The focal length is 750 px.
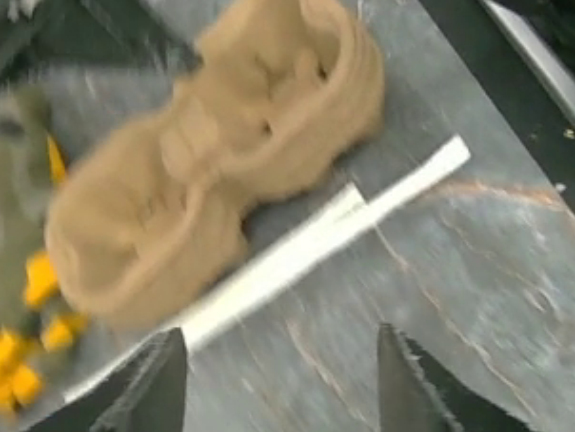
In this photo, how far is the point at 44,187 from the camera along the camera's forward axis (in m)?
0.528

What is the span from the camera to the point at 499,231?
37.0 centimetres

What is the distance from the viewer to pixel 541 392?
13.13 inches

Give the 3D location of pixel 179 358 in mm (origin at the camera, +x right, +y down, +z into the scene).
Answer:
(-21, 28, 143)

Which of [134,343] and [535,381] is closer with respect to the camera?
[535,381]

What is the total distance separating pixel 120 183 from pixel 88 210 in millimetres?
24

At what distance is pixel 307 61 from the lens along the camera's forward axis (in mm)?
417

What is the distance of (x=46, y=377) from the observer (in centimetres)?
49.8

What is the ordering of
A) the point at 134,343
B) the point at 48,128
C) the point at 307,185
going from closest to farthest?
1. the point at 307,185
2. the point at 134,343
3. the point at 48,128

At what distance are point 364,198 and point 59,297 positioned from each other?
8.57 inches

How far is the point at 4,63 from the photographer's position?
14.10 inches

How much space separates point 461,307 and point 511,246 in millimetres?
38

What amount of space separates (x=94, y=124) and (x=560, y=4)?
0.372 m

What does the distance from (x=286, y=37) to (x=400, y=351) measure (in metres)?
0.314

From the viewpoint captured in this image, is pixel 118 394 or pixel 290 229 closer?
pixel 118 394

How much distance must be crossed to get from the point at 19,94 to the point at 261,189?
0.271m

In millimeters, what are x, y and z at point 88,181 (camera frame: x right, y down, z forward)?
(-116, -20, 438)

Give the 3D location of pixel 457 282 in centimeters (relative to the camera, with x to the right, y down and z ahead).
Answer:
(8.5, 3.4, 37.3)

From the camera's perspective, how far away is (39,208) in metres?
0.519

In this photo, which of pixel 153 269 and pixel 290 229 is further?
pixel 290 229

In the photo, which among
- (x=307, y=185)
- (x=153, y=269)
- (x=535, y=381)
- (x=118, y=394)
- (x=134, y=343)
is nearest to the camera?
(x=118, y=394)

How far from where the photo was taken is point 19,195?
1.736ft

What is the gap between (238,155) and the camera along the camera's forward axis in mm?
386
